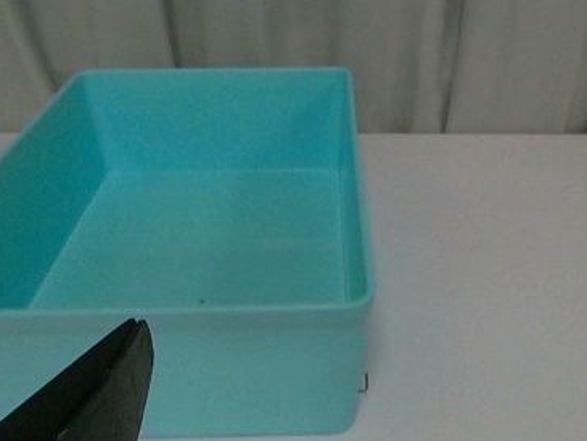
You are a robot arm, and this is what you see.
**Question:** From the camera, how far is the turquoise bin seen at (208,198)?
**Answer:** Depth: 60.3cm.

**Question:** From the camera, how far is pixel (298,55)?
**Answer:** Depth: 61.6cm.

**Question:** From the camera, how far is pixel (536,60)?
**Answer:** Depth: 59.2cm.

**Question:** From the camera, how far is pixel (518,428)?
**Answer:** Depth: 38.4cm.

